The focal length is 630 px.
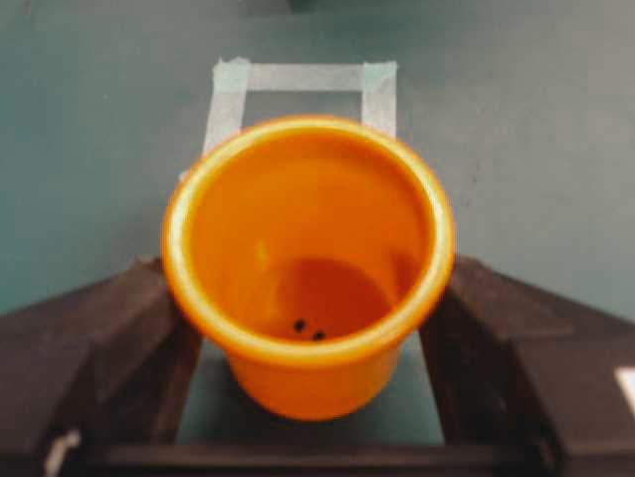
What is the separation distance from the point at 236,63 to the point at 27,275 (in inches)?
3.99

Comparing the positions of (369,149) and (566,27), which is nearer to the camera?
(369,149)

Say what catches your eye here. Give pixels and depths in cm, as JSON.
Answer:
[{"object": "cup", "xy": [309, 249], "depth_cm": 15.7}]

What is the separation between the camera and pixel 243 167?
5.25 inches

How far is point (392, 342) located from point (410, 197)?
3.4 centimetres

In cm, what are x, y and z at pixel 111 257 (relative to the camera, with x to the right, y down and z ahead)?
(-6.2, 0.6, 18.9)

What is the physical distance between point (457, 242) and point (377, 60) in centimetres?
7.7

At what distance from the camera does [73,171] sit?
205 mm

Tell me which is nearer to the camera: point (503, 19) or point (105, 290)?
point (105, 290)

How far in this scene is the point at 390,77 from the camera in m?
0.220

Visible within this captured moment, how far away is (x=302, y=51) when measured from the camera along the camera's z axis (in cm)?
22.7

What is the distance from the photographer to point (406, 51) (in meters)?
0.225

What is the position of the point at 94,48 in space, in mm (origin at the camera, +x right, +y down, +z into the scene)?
(-83, -71, 233)

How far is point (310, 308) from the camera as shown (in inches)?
6.40

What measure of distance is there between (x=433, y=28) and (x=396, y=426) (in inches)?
5.65

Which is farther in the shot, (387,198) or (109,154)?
(109,154)

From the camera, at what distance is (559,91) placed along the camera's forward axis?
8.41 inches

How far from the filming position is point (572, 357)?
0.258 ft
